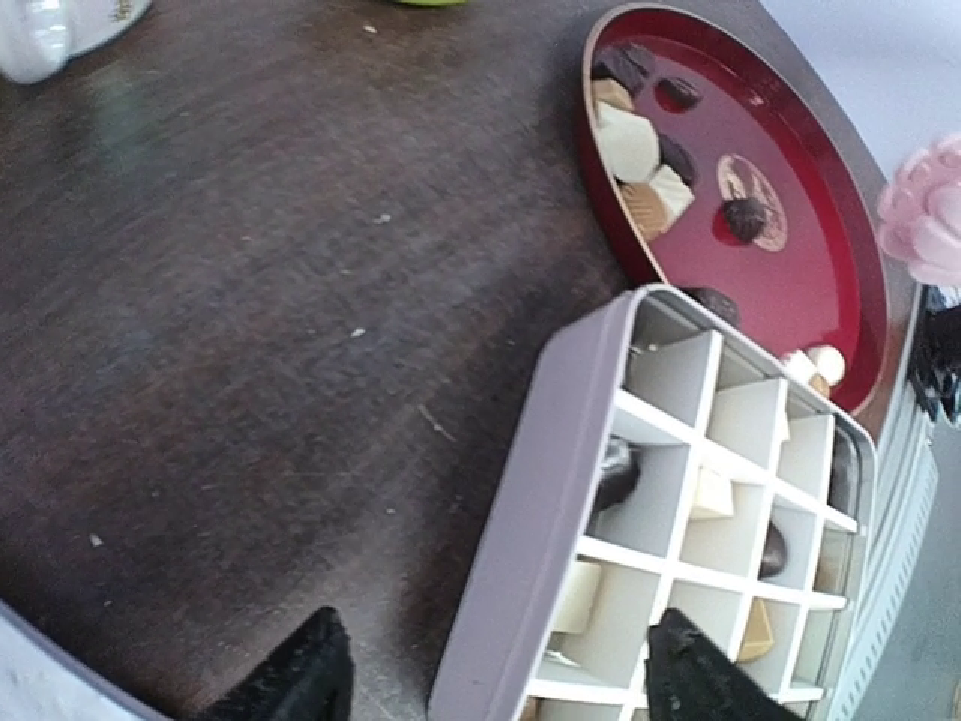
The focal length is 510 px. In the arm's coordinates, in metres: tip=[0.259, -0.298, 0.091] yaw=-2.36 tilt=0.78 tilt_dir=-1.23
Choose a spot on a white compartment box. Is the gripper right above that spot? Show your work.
White compartment box: pixel (649, 371)
Where the gripper would land: (407, 581)
Offset right in the image ≈ 0.093 m
Offset up in the image ≈ 0.081 m
Image right, in the arm's axes = (cos(yaw), sin(yaw)) = (cos(-2.36), sin(-2.36)) = (-0.710, -0.704)
Image up, in the arm's axes = (-sin(yaw), cos(yaw)) = (0.704, -0.710)
Move = offset right × image right + offset up × image up = 0.093 × (-0.710, -0.704) + 0.081 × (0.704, -0.710) = (-0.009, -0.123) m
Target = tip + move = (0.259, -0.298) + (-0.009, -0.123) = (0.250, -0.421) m
Length of the move = √((-0.009)² + (-0.123)²) = 0.123 m
Lined up (within 0.02 m)? 0.123 ≥ 0.02, so no
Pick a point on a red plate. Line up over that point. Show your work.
Red plate: pixel (808, 292)
Where the gripper would land: (407, 581)
Offset right in the image ≈ 0.265 m
Offset up in the image ≈ 0.162 m
Image right, in the arm's axes = (cos(yaw), sin(yaw)) = (cos(-2.36), sin(-2.36)) = (-0.710, -0.704)
Image up, in the arm's axes = (-sin(yaw), cos(yaw)) = (0.704, -0.710)
Move = offset right × image right + offset up × image up = 0.265 × (-0.710, -0.704) + 0.162 × (0.704, -0.710) = (-0.074, -0.302) m
Target = tip + move = (0.259, -0.298) + (-0.074, -0.302) = (0.185, -0.600) m
Length of the move = √((-0.074)² + (-0.302)²) = 0.311 m
Already lined up (within 0.02 m)? 0.311 ≥ 0.02, so no
